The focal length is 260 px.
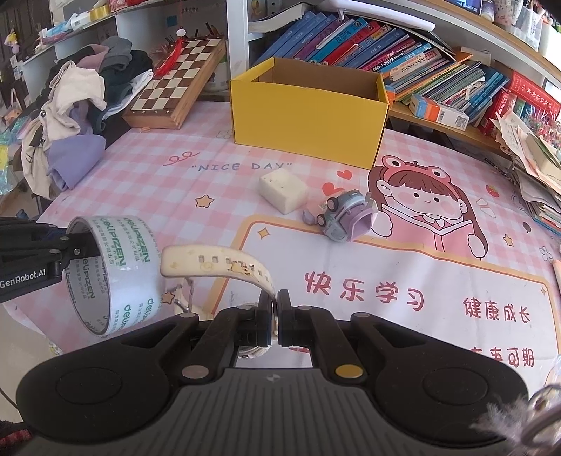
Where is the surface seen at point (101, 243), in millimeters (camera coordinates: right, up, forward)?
(-98, -5, 127)

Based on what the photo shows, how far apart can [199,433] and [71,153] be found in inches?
20.22

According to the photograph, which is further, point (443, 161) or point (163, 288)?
point (443, 161)

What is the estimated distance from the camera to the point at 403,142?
0.47 meters

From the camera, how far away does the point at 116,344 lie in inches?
2.42

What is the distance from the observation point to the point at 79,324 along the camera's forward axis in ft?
0.72

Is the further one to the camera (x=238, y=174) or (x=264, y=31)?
(x=264, y=31)

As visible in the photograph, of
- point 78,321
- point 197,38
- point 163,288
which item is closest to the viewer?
point 163,288

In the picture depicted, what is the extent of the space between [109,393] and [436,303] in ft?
0.99

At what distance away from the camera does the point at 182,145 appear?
0.44m

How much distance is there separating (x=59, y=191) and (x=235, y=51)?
18.41 inches

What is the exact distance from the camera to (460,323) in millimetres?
224

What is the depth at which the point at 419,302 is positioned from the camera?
24.5 cm

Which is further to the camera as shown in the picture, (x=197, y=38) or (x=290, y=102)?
(x=197, y=38)

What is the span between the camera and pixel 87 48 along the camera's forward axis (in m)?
0.44

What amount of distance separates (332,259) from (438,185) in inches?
10.45

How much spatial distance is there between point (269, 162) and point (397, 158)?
23.6 centimetres

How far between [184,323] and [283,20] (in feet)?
1.98

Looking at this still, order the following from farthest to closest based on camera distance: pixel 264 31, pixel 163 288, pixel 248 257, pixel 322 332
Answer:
pixel 264 31, pixel 163 288, pixel 248 257, pixel 322 332

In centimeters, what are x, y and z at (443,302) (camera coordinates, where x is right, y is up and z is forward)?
(19.3, -7.7, 24.3)

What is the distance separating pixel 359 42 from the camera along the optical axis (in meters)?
0.45

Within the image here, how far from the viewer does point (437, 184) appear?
382 millimetres

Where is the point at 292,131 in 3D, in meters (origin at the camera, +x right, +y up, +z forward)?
(0.031, 0.160, 0.387)
